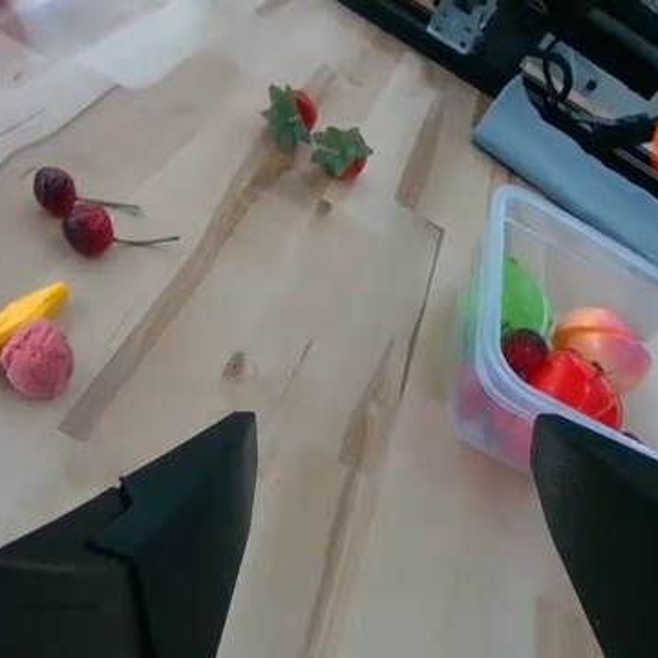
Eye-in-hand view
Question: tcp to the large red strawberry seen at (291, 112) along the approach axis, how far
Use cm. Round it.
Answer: 32

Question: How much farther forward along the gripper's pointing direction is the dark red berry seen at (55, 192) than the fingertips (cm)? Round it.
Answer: 18

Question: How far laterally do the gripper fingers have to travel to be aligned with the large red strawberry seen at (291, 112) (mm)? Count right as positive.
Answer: -45

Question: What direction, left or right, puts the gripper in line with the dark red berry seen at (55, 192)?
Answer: left

